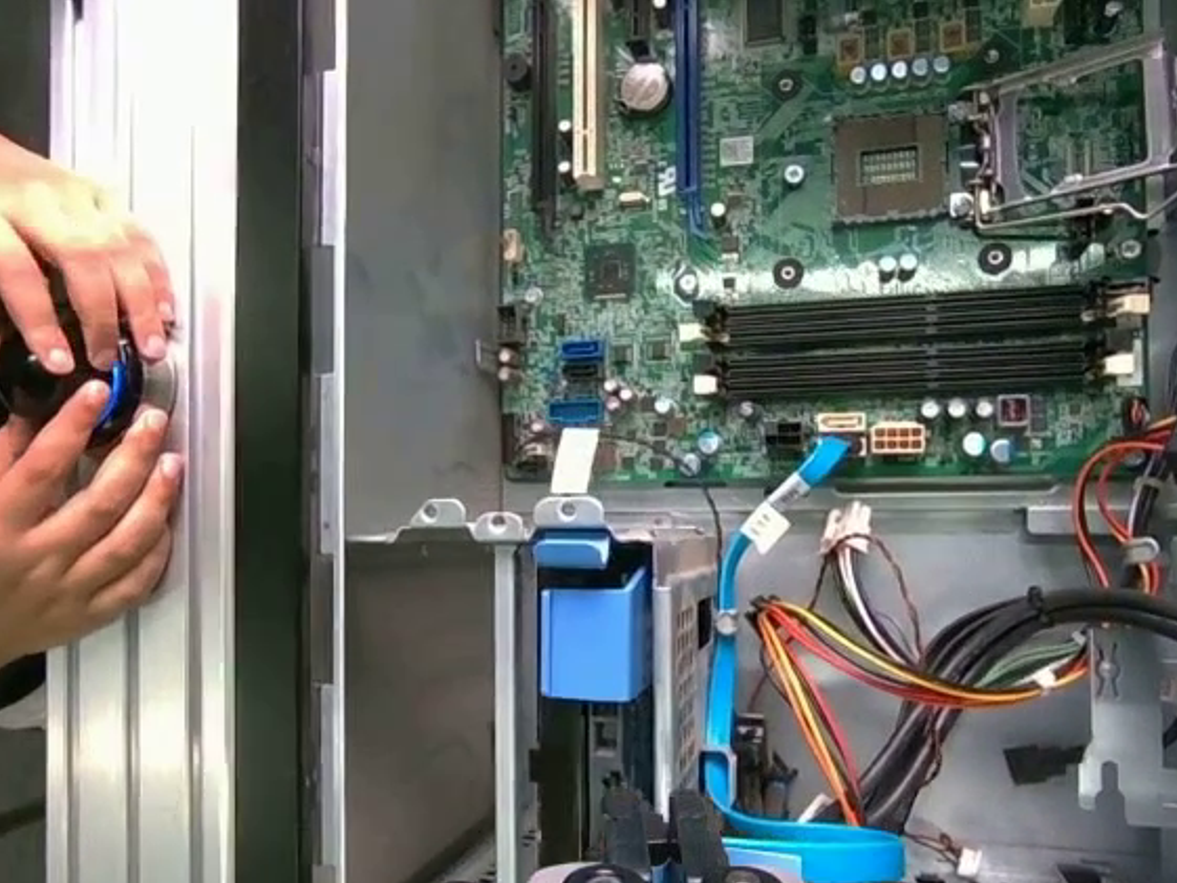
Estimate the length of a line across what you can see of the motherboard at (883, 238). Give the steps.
Actual size ~ 24.2 cm
Opposite edges: (504, 238), (1148, 238)
Apparent size = 1148 - 504 = 644 px
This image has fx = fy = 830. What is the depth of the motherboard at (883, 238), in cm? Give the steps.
Depth = focal length * actual size / apparent size = 830 * 24.2 / 644 = 31.2 cm
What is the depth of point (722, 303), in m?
0.33
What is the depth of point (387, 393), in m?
0.27
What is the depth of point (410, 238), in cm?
28.9
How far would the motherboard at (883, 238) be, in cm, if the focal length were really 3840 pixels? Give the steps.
Depth = focal length * actual size / apparent size = 3840 * 24.2 / 644 = 144.3 cm
